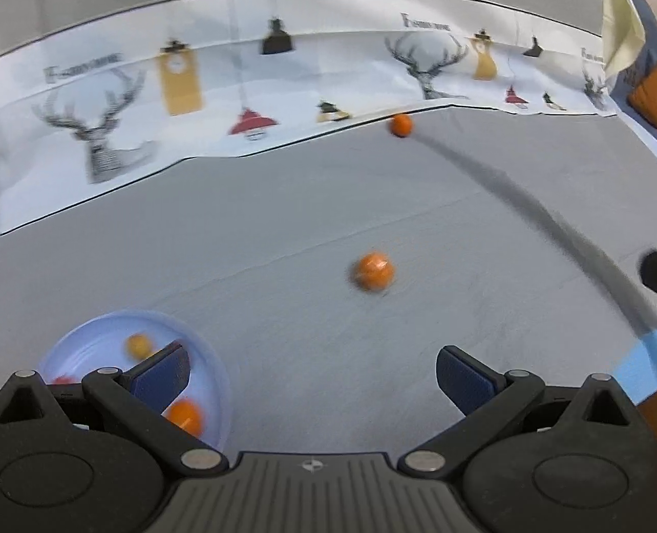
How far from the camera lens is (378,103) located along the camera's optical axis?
24.96 inches

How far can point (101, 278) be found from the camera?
15.03 inches

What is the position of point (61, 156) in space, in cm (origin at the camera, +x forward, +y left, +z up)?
(47.3, 41.9, 17.1)

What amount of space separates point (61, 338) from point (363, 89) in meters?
0.612

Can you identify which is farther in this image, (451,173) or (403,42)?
(403,42)

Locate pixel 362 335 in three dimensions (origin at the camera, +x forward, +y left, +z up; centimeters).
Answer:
(37.1, -3.4, -6.8)

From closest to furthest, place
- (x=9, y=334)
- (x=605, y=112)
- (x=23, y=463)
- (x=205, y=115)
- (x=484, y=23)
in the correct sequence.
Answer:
(x=23, y=463) → (x=9, y=334) → (x=205, y=115) → (x=484, y=23) → (x=605, y=112)

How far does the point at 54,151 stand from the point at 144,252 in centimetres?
27.7

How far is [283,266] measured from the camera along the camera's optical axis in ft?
1.367

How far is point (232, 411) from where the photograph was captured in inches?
12.19

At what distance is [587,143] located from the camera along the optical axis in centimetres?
67.3

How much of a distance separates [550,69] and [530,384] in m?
0.978

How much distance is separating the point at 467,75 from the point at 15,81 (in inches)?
33.18

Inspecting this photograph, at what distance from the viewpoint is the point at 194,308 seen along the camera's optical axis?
37.4 cm

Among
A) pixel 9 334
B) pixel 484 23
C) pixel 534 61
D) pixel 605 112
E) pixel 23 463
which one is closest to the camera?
pixel 23 463

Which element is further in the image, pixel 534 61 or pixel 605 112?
pixel 605 112

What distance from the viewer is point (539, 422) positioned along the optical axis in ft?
0.267

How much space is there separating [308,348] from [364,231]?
0.169 metres

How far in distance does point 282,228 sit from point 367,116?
0.945 feet

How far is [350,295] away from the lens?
400 millimetres

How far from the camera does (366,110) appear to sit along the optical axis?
0.619m

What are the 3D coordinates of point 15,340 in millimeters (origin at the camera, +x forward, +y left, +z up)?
(308, 342, -85)

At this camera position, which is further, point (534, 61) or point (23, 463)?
point (534, 61)
